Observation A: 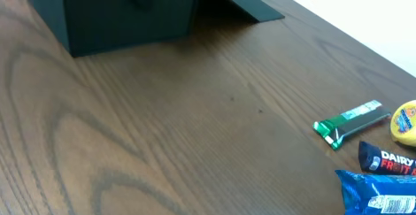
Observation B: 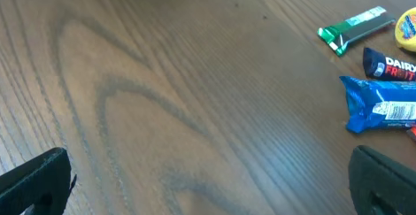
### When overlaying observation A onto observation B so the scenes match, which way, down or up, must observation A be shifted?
Up.

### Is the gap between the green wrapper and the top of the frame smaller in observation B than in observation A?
Yes.

